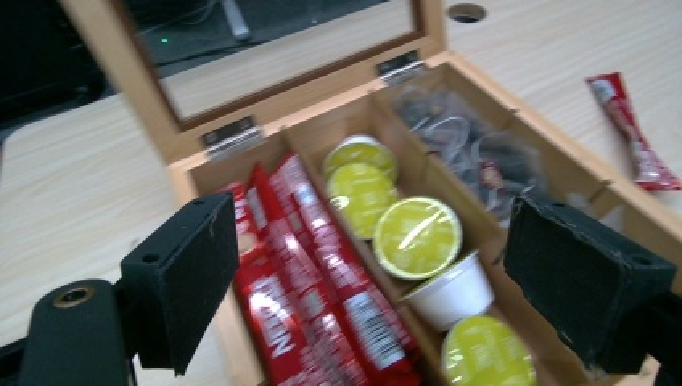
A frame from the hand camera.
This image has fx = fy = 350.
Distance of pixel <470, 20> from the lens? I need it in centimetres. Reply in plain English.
Pixel <470, 20> appears at a camera distance of 45 cm.
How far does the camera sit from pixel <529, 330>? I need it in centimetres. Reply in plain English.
From the viewpoint of this photo, pixel <529, 330> is 19 cm away.
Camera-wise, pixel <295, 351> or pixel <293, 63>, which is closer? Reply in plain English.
Weighing pixel <295, 351> against pixel <293, 63> for camera distance, the nearer is pixel <295, 351>.
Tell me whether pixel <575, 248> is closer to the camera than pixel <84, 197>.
yes
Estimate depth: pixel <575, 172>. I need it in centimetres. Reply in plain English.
The z-distance from the camera to pixel <575, 172> is 21 cm.
